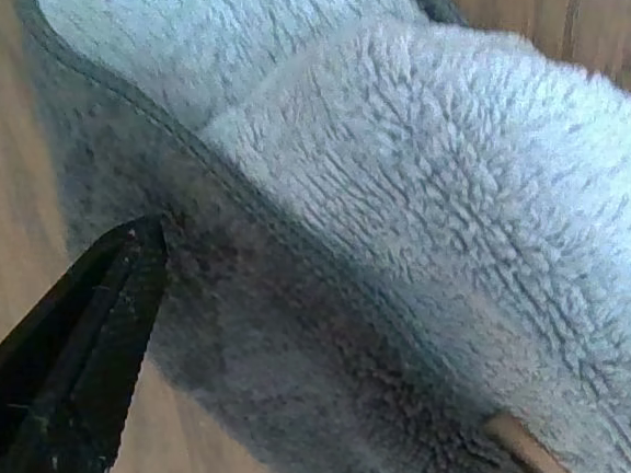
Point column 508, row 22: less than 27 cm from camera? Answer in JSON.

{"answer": true}

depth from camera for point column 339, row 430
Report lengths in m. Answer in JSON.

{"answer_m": 0.13}

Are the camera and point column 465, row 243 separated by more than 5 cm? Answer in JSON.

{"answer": true}

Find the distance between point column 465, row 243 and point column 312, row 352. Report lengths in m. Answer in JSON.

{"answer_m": 0.04}

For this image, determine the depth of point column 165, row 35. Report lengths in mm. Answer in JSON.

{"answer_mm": 129}

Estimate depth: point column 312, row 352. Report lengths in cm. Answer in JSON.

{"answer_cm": 13}

